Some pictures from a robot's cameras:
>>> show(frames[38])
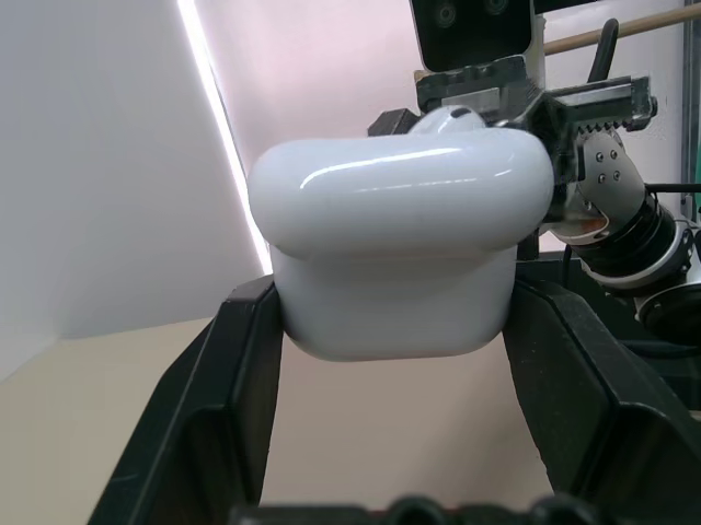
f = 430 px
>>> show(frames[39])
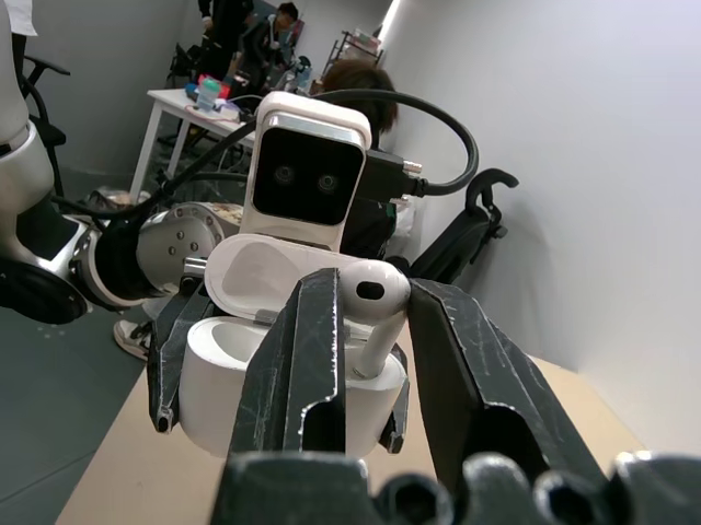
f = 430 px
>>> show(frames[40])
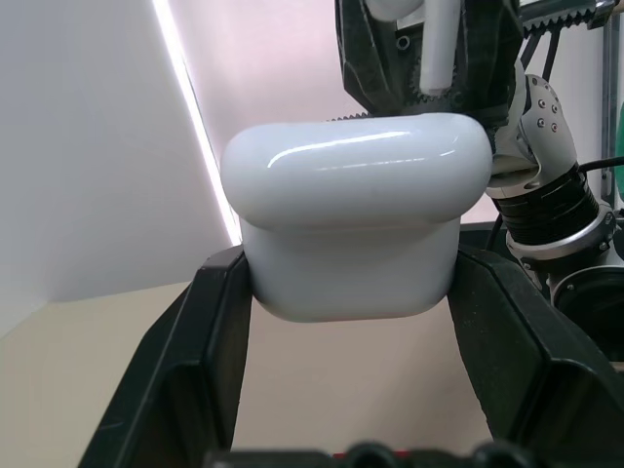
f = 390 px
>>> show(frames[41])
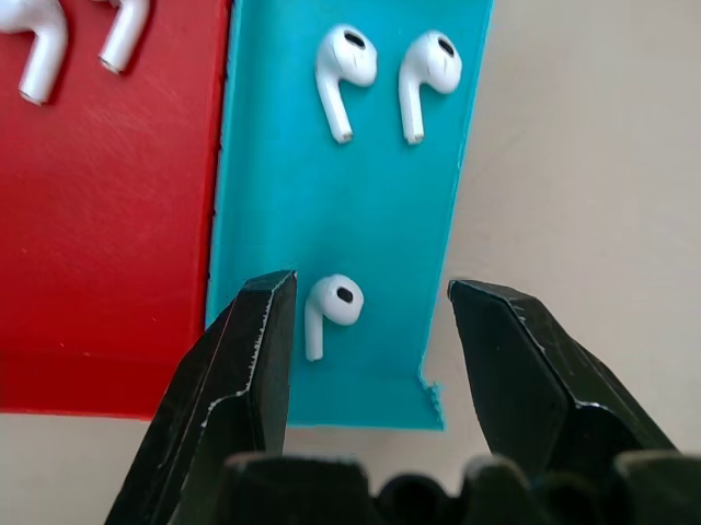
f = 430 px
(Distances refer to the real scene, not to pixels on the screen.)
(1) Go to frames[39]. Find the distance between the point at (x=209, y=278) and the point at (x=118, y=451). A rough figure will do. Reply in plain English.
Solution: The point at (x=118, y=451) lies at a distance from the point at (x=209, y=278) of about 25 cm.
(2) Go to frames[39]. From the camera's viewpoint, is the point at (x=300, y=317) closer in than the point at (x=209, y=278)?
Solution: Yes.
